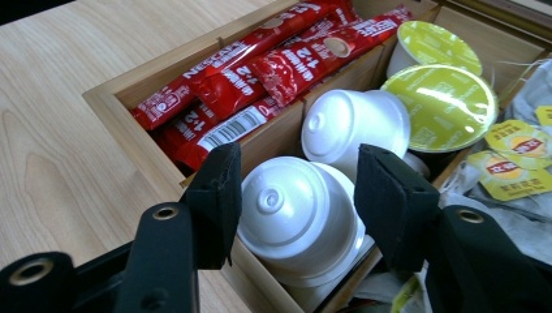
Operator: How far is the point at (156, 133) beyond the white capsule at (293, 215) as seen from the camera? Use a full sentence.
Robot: The range offset of the point at (156, 133) beyond the white capsule at (293, 215) is 63 mm.
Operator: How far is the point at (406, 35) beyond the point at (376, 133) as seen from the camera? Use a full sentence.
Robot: The range offset of the point at (406, 35) beyond the point at (376, 133) is 41 mm.
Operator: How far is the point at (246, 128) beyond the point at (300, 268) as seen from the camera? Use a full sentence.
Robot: The range offset of the point at (246, 128) beyond the point at (300, 268) is 27 mm.
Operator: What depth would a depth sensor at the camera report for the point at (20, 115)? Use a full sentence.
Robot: The camera's distance to the point at (20, 115) comes out to 230 mm.
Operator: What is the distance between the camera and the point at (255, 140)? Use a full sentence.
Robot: In camera coordinates, the point at (255, 140) has a depth of 130 mm.
